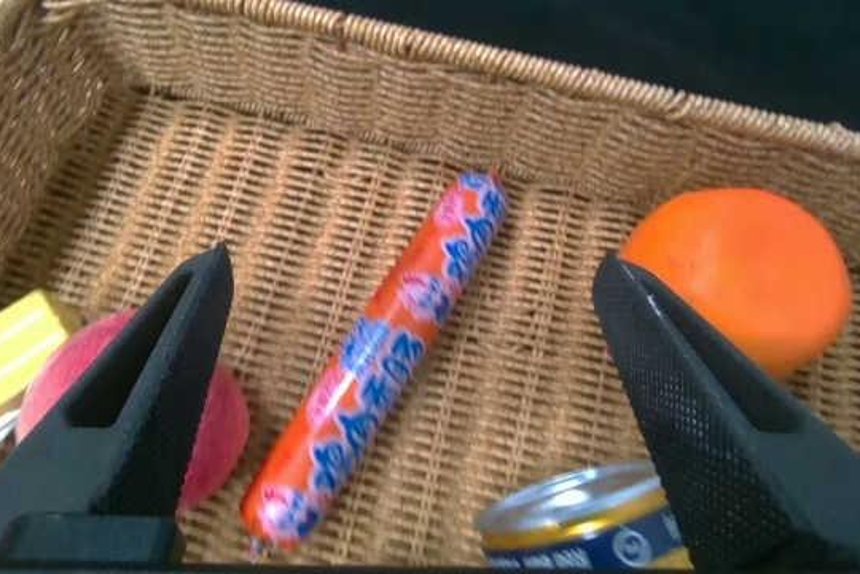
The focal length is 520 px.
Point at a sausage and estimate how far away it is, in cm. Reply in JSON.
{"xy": [386, 345], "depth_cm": 19.4}
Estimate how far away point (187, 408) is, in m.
0.100
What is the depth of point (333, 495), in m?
0.184
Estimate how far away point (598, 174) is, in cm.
23.5
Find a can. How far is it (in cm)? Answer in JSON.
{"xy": [586, 518], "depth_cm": 16.2}
